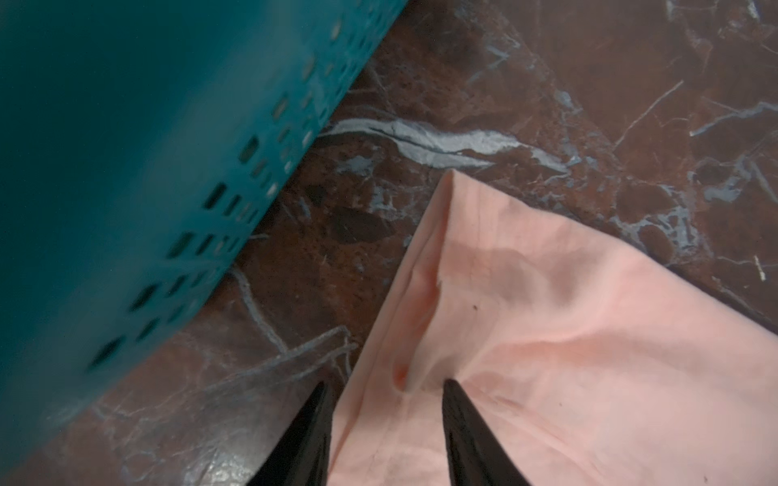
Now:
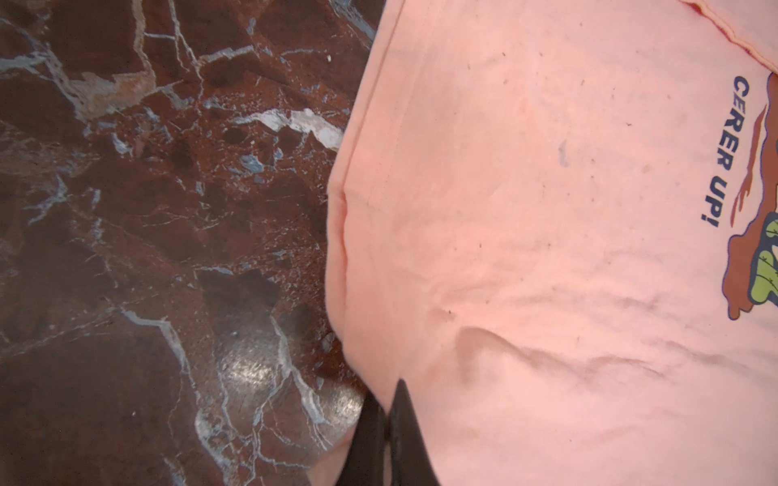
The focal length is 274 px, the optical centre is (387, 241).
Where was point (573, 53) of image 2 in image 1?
out of view
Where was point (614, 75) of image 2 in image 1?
out of view
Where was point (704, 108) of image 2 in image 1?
out of view
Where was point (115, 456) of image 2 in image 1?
out of view
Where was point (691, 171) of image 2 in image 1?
out of view
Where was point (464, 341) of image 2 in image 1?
out of view
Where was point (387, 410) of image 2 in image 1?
on the gripper
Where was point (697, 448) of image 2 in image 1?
out of view
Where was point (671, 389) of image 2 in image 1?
out of view
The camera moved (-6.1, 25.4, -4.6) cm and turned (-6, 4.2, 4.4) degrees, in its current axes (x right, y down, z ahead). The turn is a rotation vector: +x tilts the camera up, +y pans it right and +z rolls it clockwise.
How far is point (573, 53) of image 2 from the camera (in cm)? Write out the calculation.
In image 1: out of view, so can't triangulate
Estimated depth ≈ 16.7 cm
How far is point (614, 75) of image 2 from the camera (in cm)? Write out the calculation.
In image 1: out of view, so can't triangulate
Estimated depth ≈ 17.2 cm
